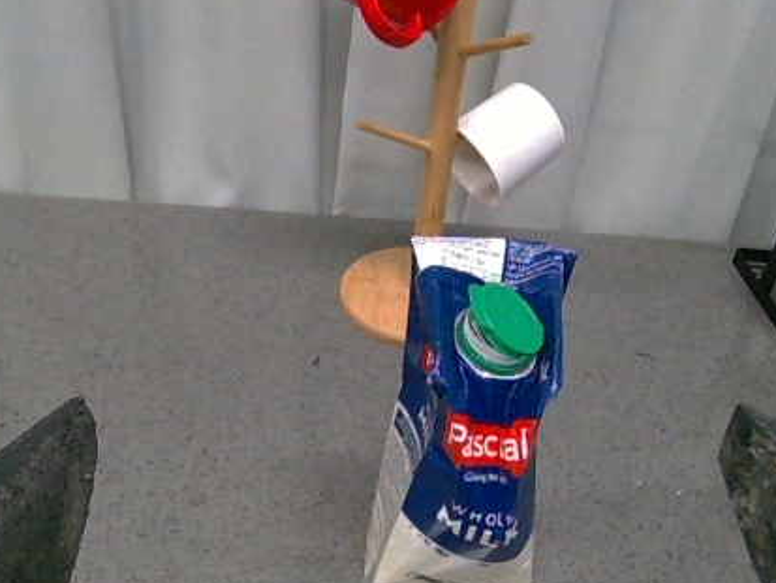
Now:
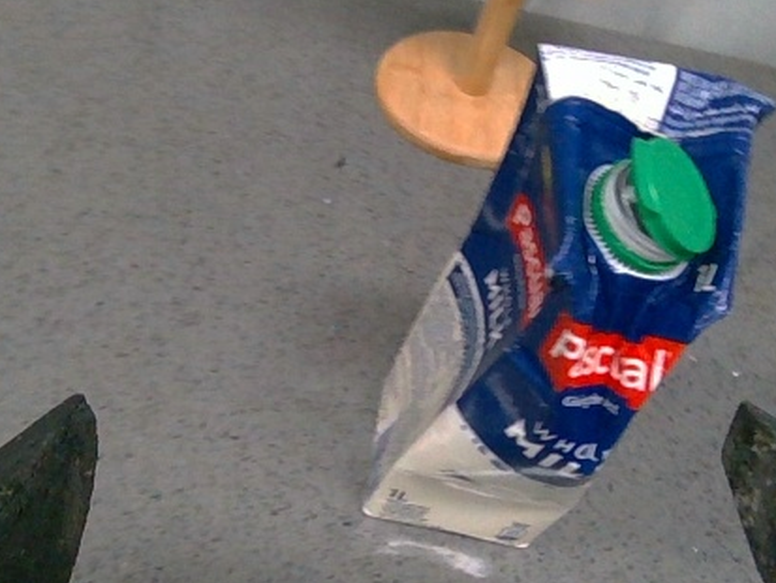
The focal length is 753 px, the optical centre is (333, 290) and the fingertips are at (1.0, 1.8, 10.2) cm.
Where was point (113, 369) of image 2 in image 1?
[135, 548]
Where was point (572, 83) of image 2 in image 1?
[432, 258]
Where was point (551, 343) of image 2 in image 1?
[446, 434]
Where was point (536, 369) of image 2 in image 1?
[443, 459]
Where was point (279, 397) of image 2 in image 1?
[278, 556]
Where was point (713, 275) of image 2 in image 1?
[547, 369]
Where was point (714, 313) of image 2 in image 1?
[550, 392]
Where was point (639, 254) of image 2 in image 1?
[494, 362]
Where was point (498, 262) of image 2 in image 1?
[423, 399]
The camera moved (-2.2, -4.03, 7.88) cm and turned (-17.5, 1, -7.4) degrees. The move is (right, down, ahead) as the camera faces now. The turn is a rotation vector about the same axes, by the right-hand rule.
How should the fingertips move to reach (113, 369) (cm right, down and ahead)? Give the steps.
In image 1: (135, 548)
Lens distortion: small
With the camera's turn undone = (135, 548) rotated by (17.5, -1, 7.4) degrees = (115, 283)
Shift in y = 283 − 369 = -86 px
Pixels from centre = 283 − 290 = -7 px
Depth = (focal length × move down − pixels from centre × move ahead) / shift = (753 × (-4.03) − (-7) × 7.88) / (-86) = (-3034.59 − (-55.16)) / (-86) = -2979.43 / (-86) = 34.6 cm
Right of the camera = (x − centre x) × depth / focal length = (113 − 333) × 34.6 / 753 = -10.1 cm
Down from the camera = (y − centre y) × depth / focal length = (369 − 290) × 34.6 / 753 = 3.6 cm
Offset = (right, down, depth) − fingertips = (-10.1, 3.6, 34.6) − (1.0, 1.8, 10.2) = (-11.1, 1.8, 24.4) cm
Would the fingertips close on that exact spot? no
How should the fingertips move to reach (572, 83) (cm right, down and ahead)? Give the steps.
In image 1: (432, 258)
Lens distortion: small
With the camera's turn undone = (432, 258) rotated by (17.5, -1, 7.4) degrees = (443, 31)
Shift in x = 443 − 572 = -129 px
Pixels from centre = 443 − 333 = 110 px
Depth = (focal length × move right − pixels from centre × move ahead) / shift = (753 × (-2.2) − 110 × 7.88) / (-129) = (-1656.6 − 866.8) / (-129) = -2523.4 / (-129) = 19.6 cm
Right of the camera = (x − centre x) × depth / focal length = (572 − 333) × 19.6 / 753 = 6.2 cm
Down from the camera = (y − centre y) × depth / focal length = (83 − 290) × 19.6 / 753 = -5.4 cm
Offset = (right, down, depth) − fingertips = (6.2, -5.4, 19.6) − (1.0, 1.8, 10.2) = (5.2, -7.2, 9.4) cm
Would the fingertips close on that exact spot? no
